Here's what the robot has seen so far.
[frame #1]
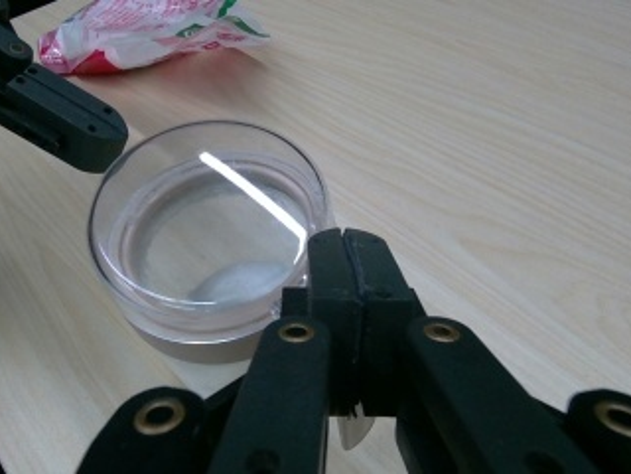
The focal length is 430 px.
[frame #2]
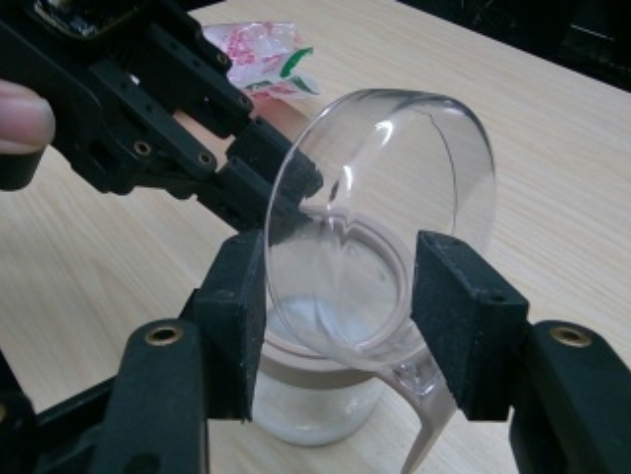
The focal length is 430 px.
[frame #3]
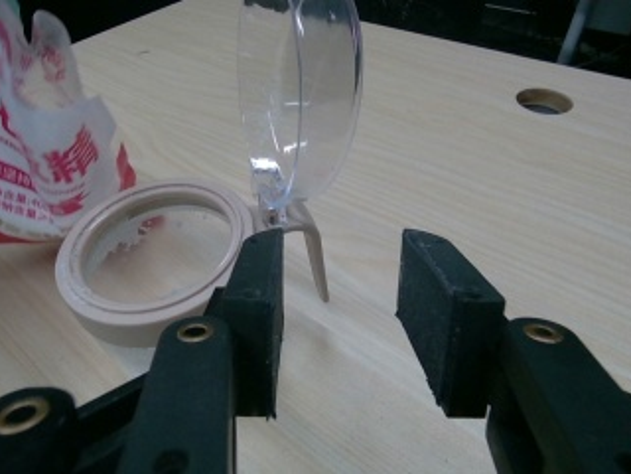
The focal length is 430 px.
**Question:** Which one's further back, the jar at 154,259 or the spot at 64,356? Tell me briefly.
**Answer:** The jar at 154,259 sits farther back.

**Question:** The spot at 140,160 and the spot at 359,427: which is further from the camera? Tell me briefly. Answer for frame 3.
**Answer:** The more distant is the spot at 140,160.

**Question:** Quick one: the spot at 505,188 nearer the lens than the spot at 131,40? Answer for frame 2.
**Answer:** no

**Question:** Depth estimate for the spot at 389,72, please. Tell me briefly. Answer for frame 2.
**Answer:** Somewhere near 472 millimetres.

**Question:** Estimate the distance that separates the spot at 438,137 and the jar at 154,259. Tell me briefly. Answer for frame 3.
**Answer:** Roughly 253 millimetres in a straight line.

